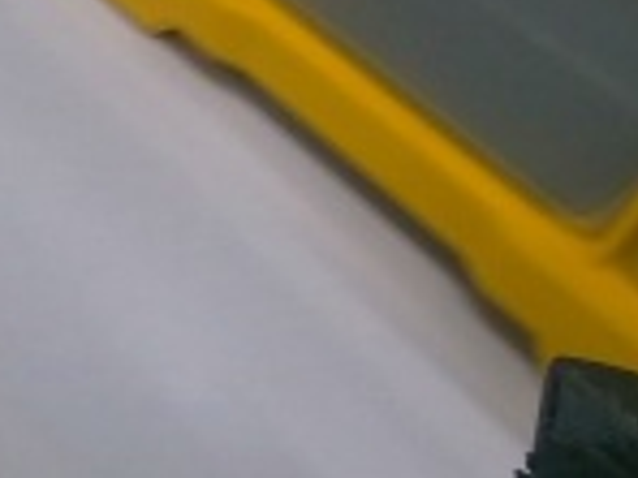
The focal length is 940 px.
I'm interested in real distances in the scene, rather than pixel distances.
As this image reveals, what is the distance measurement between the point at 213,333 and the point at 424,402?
0.04 meters

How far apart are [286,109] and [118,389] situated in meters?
0.11

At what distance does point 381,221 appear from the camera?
0.772 ft

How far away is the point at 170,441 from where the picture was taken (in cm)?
16.6

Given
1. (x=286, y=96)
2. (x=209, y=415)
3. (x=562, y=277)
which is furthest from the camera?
(x=286, y=96)

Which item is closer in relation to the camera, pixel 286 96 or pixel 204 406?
pixel 204 406

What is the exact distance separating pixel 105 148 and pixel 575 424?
0.15m

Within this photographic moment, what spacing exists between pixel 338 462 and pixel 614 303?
6.5 centimetres

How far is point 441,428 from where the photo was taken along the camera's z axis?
0.633ft

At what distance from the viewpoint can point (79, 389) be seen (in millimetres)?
167

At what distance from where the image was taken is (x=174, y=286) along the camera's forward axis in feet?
0.64

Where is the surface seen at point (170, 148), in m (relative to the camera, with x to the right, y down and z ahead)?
(-0.036, -0.022, 0.229)

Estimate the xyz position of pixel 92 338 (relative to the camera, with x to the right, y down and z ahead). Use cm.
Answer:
(-4.4, 1.9, 17.7)

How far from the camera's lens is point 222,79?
0.845 ft

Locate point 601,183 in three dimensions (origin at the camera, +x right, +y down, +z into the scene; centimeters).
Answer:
(5.4, -1.0, 20.7)

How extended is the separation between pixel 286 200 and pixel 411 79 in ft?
0.13

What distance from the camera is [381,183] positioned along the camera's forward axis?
0.23 meters

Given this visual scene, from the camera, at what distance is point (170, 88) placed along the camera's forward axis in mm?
248

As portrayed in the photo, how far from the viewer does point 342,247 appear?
22.4cm

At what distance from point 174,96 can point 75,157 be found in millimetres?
40

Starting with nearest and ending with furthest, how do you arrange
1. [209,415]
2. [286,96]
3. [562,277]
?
[209,415] → [562,277] → [286,96]

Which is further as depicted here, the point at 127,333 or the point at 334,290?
the point at 334,290

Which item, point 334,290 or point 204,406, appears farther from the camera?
point 334,290
